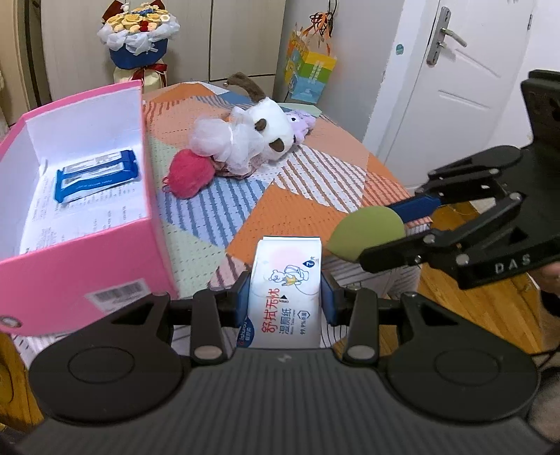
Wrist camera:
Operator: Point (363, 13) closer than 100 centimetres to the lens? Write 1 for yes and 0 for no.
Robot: 1
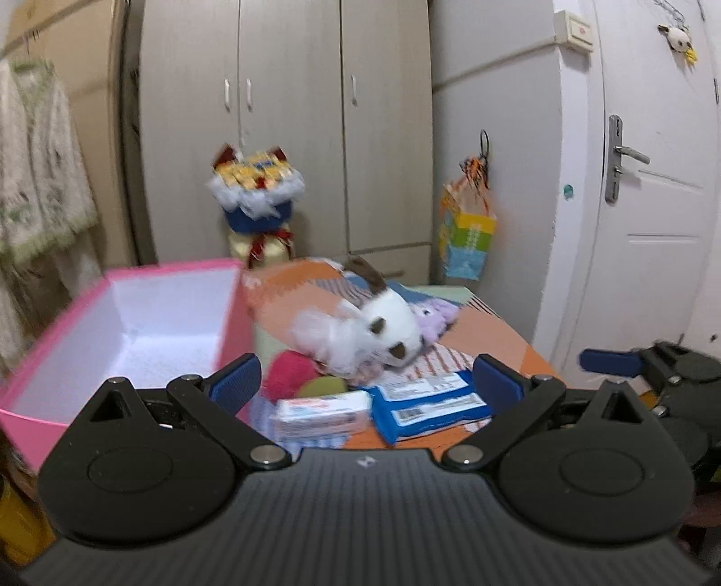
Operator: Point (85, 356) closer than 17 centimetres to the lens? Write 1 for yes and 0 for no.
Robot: 0
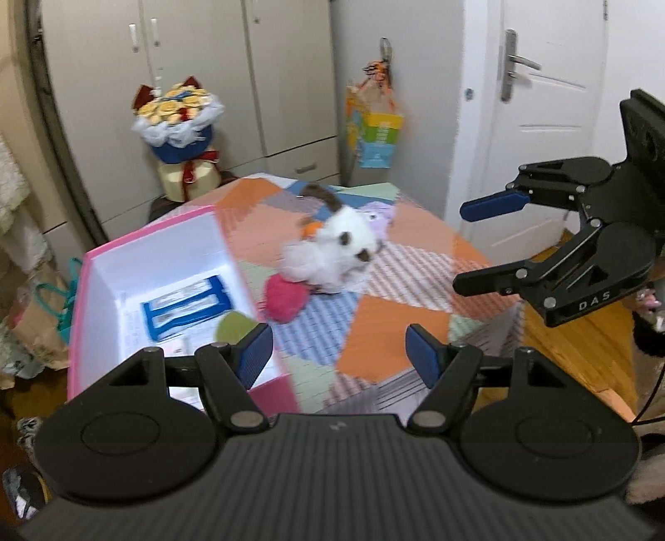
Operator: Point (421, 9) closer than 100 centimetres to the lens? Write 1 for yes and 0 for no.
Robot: 1
